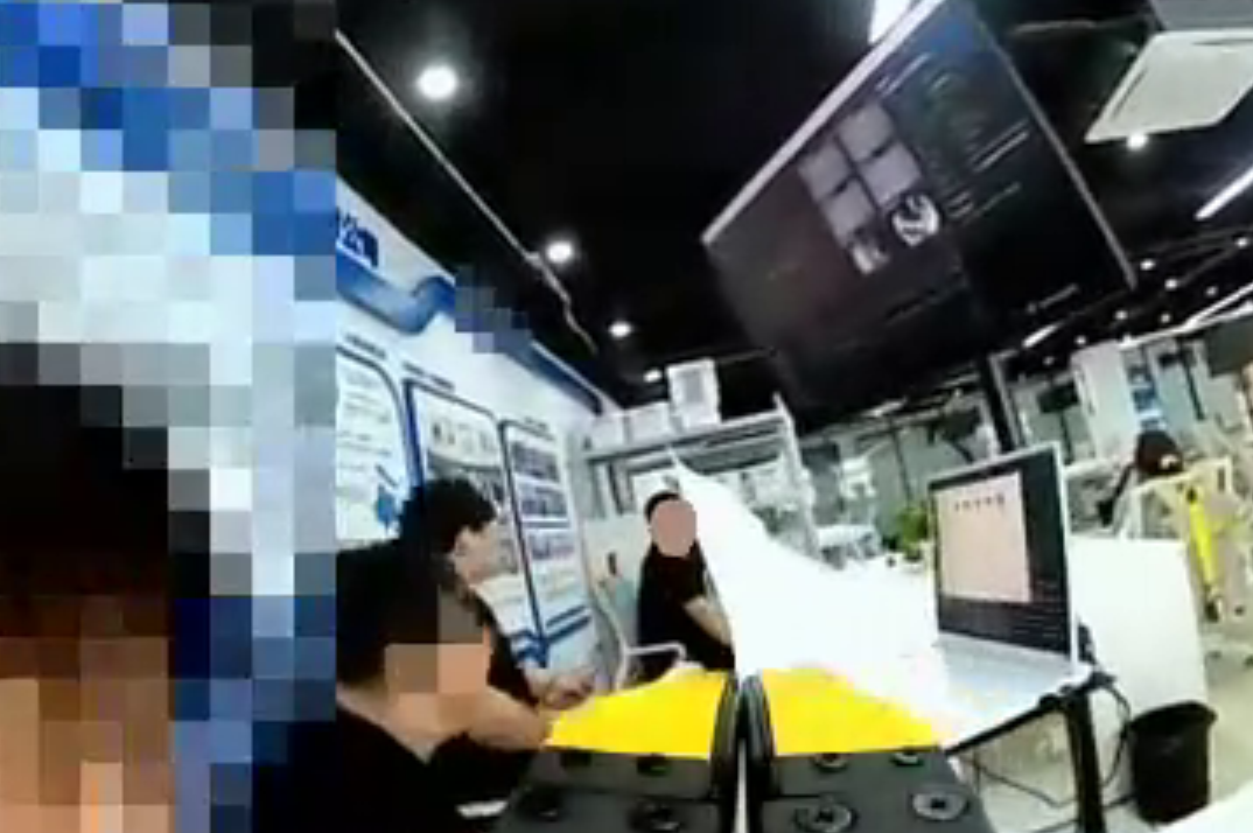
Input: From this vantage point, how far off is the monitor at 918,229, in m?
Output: 0.795
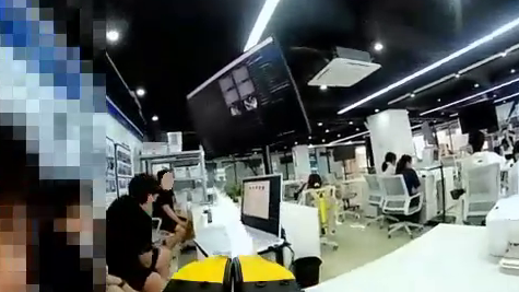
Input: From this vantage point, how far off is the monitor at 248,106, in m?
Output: 0.865
